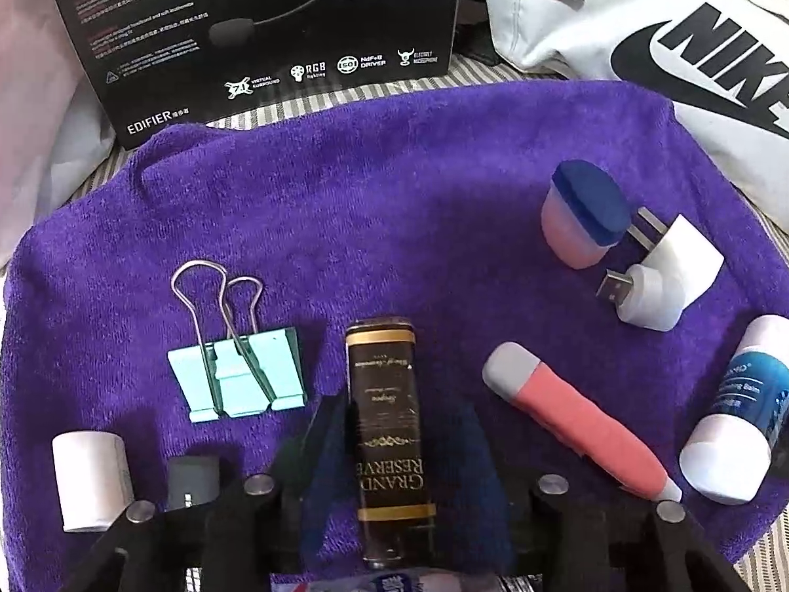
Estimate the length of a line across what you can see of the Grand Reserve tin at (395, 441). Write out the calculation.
True size ≈ 1.9 cm
Edge pixels: (354, 445), (420, 440)
Size in the image = √((420 - 354)² + (445 - 440)²) = 66 px
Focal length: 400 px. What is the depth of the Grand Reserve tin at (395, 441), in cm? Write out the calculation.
Depth = focal length × true size / size in the image = 400 × 1.9 / 66 = 11.5 cm
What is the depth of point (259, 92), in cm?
19.4
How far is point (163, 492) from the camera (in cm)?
10.9
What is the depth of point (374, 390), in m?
0.119
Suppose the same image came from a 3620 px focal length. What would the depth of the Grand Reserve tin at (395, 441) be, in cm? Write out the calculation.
Depth = focal length × true size / size in the image = 3620 × 1.9 / 66 = 104.2 cm
